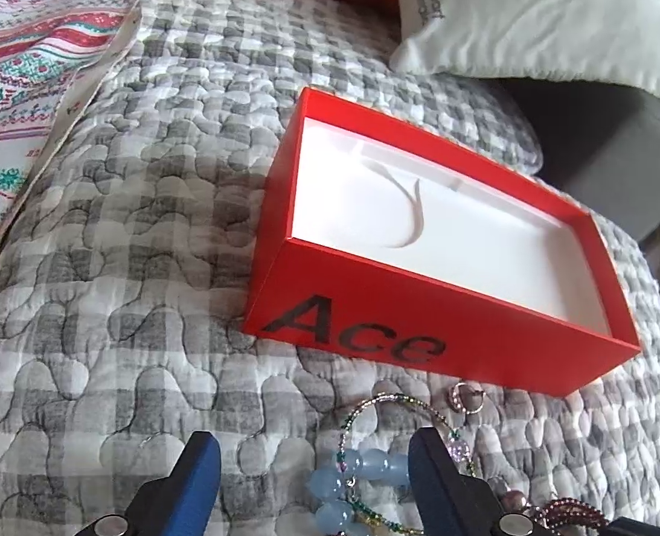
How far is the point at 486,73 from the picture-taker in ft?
1.34

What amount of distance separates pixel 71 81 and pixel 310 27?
25.6 centimetres

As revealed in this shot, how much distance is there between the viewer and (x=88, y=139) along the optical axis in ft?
0.68

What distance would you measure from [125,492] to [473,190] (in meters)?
0.20

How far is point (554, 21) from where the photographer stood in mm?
346

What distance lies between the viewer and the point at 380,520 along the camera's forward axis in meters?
0.14

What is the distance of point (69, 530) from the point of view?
100mm

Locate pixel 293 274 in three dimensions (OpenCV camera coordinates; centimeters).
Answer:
(-1.1, 0.2, 13.8)

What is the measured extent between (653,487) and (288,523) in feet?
0.79

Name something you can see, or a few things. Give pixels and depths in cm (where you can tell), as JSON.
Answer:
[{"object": "thin multicolour bead bracelet", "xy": [378, 413]}, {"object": "open red box", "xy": [438, 328], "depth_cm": 16.1}, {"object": "small silver ring", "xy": [466, 398]}, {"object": "light blue bead bracelet", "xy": [366, 533]}, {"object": "white printed pillow", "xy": [547, 2], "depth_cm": 34.2}]

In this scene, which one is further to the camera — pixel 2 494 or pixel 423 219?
pixel 423 219

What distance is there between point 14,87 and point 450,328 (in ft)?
1.09

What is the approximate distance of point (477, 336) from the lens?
0.16m

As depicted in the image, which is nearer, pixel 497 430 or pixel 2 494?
pixel 2 494

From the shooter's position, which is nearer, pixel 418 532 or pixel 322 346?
pixel 418 532

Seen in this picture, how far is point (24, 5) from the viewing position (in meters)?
0.33

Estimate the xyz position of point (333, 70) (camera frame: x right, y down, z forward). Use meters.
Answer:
(0.004, -0.172, 0.362)

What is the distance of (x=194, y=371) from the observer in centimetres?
15.0
